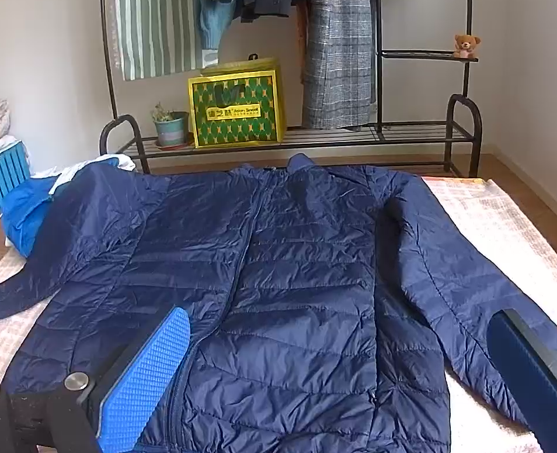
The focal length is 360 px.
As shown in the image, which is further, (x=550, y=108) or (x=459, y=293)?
(x=550, y=108)

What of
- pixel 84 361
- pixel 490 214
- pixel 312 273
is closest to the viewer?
pixel 84 361

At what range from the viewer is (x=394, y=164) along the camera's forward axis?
159.8cm

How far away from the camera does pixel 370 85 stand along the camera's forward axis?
3.804 ft

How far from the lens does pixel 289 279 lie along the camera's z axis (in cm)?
51.5

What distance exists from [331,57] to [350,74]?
0.099 m

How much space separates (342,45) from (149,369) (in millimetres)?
1162

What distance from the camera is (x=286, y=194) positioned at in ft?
2.486

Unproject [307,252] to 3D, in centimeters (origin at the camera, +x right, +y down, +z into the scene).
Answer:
(4.5, 4.1, 56.2)

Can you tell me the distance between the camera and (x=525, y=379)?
74 millimetres

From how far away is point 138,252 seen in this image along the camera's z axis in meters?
0.619

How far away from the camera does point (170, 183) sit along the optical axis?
0.866 meters

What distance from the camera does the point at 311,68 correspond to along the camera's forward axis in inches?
42.07

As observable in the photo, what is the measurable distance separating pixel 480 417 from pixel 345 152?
1.513m

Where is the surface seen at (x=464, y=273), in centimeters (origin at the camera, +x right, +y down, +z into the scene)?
(28.0, 7.7, 49.6)

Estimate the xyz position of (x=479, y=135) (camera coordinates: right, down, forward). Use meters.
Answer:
(0.732, -0.332, 1.153)

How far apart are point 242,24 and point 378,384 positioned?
1.453 m

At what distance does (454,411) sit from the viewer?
13.02 inches

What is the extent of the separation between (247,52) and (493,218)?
119.1cm

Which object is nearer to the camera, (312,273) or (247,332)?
(247,332)

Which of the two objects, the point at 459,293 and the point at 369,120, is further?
the point at 369,120

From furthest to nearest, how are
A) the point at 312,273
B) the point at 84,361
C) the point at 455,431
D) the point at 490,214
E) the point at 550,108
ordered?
the point at 550,108
the point at 490,214
the point at 312,273
the point at 84,361
the point at 455,431

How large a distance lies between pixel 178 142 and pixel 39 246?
2.919ft
